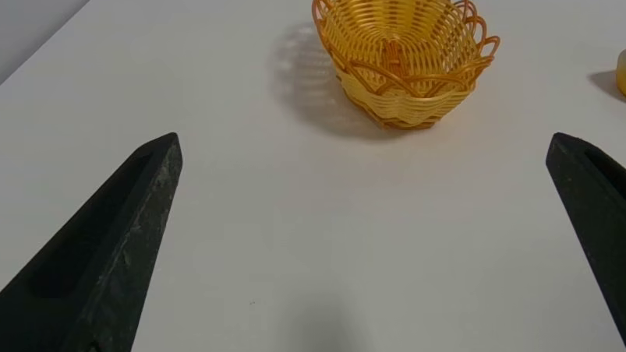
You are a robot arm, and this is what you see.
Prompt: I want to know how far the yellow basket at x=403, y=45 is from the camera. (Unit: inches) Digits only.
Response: 15.3

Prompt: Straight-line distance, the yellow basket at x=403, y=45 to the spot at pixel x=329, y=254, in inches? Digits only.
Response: 8.1

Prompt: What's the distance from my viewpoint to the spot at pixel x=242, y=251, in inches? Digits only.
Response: 9.9

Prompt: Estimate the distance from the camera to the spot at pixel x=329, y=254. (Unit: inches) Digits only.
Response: 9.9

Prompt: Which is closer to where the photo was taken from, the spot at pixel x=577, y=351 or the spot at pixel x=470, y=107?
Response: spot at pixel x=577, y=351

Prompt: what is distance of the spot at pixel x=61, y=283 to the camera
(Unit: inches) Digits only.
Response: 3.1

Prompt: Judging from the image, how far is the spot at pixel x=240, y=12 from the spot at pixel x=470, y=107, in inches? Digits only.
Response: 9.5

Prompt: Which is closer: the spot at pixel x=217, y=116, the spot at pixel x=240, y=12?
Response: spot at pixel x=217, y=116

